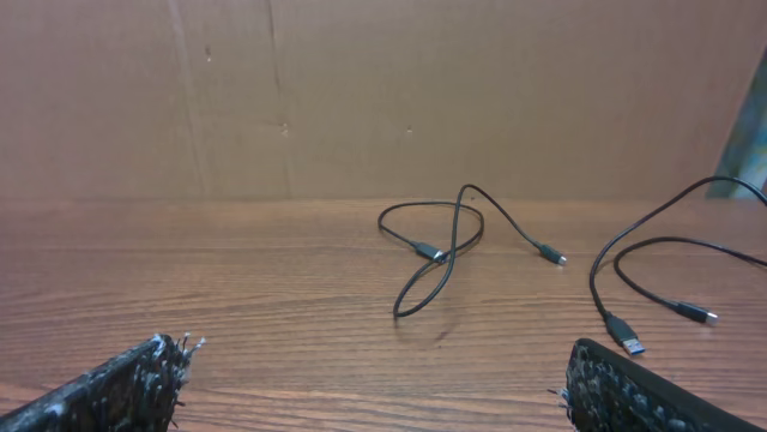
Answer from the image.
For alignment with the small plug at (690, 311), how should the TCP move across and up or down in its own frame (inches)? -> right 11.6 inches, then down 6.5 inches
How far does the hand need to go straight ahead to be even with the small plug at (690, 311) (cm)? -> approximately 22.6 centimetres
